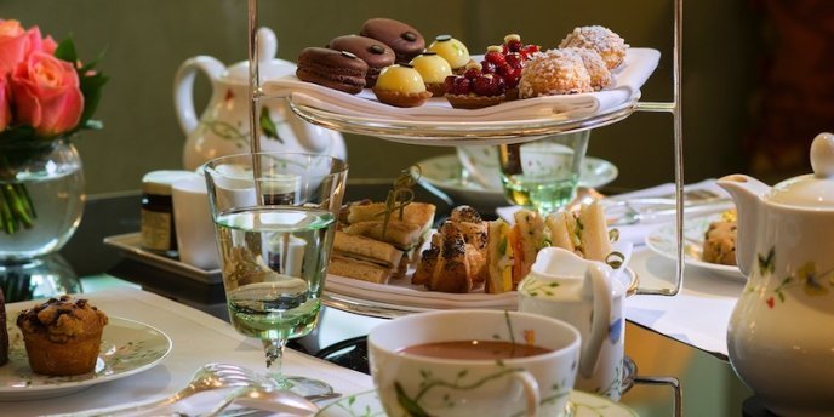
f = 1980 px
Distance from the white plate at (420, 297) to the folded napkin at (489, 114)? Give it in millimeters. Answer in JSON.
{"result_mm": 121}
For the spot at (571, 35) and the small dish at (495, 196), which is farther from the camera? Answer in JSON.
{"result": "small dish at (495, 196)"}
How far off is the small dish at (495, 196) from the wine glass at (276, 245)? Give it in millimeters. Answer in JSON.
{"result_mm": 555}
Find the depth of the folded napkin at (489, 114). Give it in millimeters. Answer in JSON.
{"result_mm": 1152}
How far is the white plate at (420, 297) from where the picture was taken? Give it in millimeters. Answer in JSON.
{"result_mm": 1189}
At what distance from the camera does the wine glass at (276, 245) appear? Give it in millimeters. Answer in JSON.
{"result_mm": 1101}
How far back from the lens is the top tier plate at (470, 121)? Give it in millimeters. Answer in JSON.
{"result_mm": 1136}
